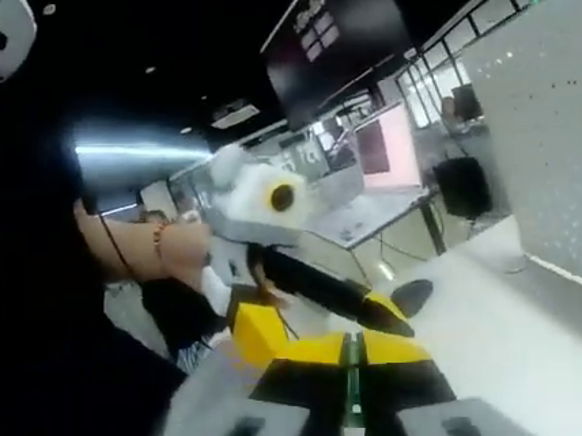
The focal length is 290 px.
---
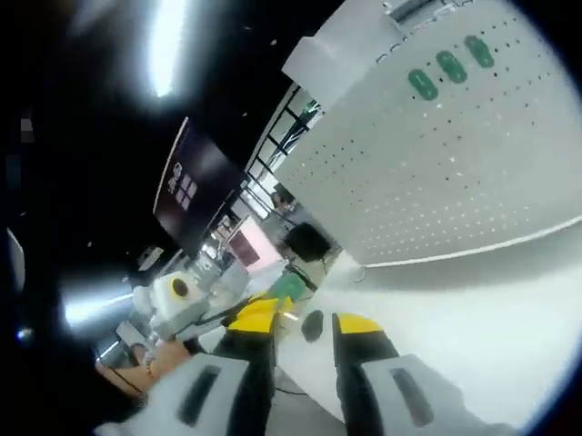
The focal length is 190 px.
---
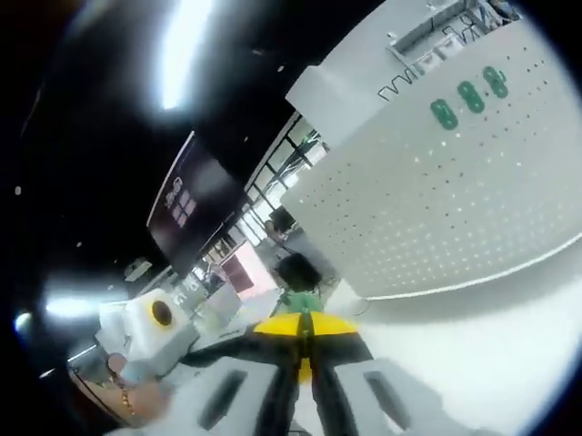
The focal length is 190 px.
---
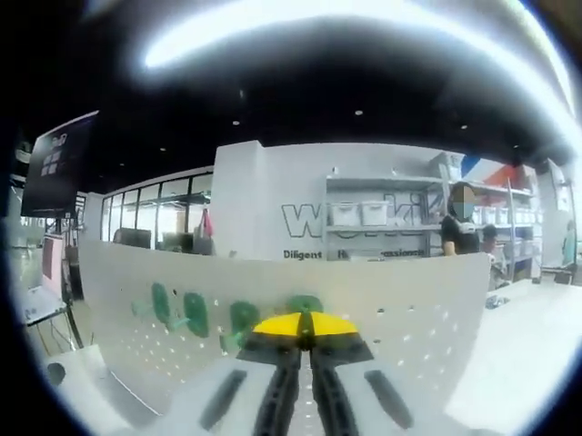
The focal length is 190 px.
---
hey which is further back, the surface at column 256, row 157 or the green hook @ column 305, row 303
surface at column 256, row 157
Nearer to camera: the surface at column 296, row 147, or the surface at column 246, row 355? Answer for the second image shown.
surface at column 246, row 355
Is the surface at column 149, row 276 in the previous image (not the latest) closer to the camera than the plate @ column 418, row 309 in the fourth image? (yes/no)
no
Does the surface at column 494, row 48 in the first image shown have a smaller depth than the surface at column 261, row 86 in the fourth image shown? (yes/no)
yes
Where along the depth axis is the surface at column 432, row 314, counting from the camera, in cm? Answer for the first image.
40.6
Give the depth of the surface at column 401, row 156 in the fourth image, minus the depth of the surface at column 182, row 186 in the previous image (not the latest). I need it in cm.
193.2
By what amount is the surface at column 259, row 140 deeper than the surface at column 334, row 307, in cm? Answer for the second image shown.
390.3
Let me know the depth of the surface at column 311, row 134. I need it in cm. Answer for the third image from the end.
32.6
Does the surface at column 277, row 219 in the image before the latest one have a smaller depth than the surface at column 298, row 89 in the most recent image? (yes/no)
no
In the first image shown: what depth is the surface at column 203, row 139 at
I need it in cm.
525.7
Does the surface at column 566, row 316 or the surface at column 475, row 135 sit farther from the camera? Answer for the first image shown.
surface at column 475, row 135
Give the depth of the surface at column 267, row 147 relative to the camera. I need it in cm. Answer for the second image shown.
486.7
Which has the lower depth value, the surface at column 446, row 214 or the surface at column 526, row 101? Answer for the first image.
surface at column 526, row 101
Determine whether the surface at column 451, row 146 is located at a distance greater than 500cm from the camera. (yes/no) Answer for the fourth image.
no
